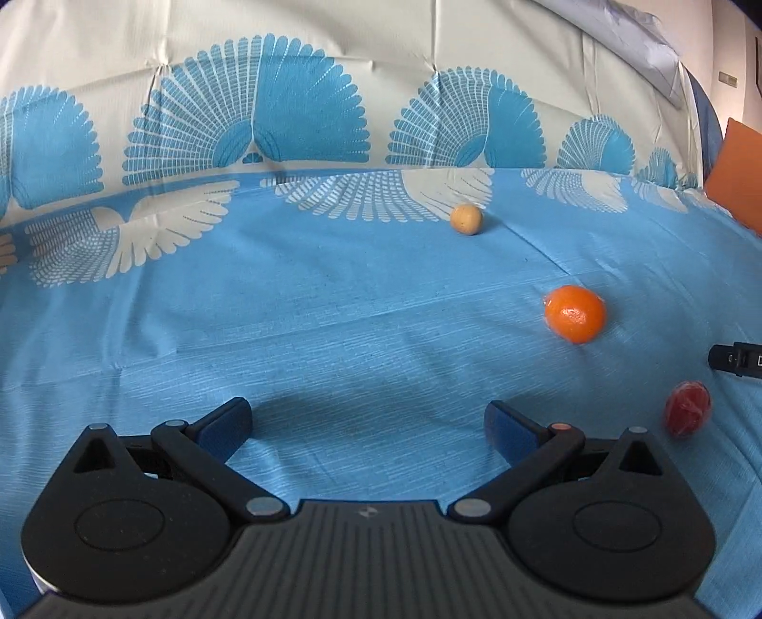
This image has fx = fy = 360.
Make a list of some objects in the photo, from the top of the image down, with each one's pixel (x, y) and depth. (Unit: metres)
small yellow ball: [466, 219], 0.281 m
orange round fruit: [576, 314], 0.184 m

